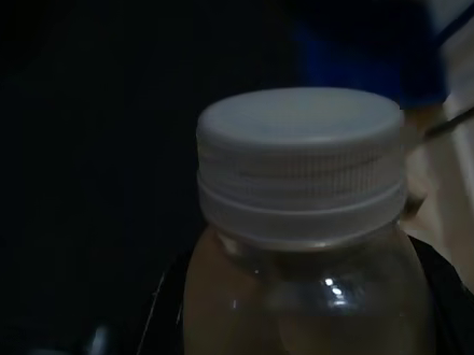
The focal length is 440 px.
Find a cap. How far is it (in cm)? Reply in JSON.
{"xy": [303, 164], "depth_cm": 6.0}
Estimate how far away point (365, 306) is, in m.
0.06
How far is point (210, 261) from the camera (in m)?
0.07
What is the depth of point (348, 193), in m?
0.06
